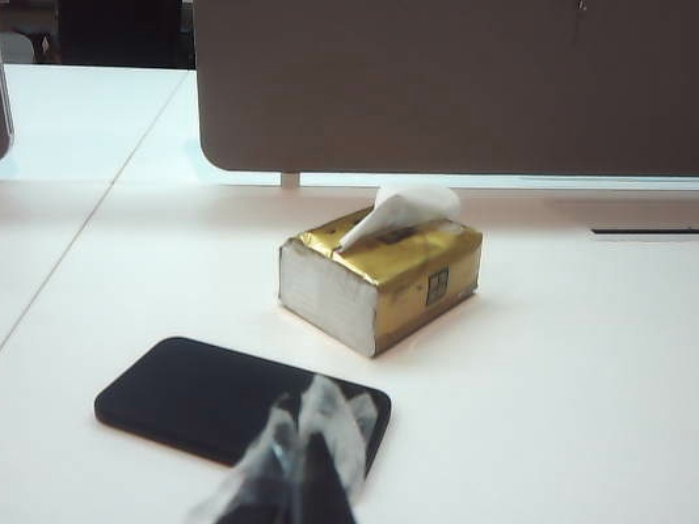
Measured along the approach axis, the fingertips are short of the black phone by 188 millimetres.
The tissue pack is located 301 millimetres from the end effector's fingertips.
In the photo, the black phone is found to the left of the gripper.
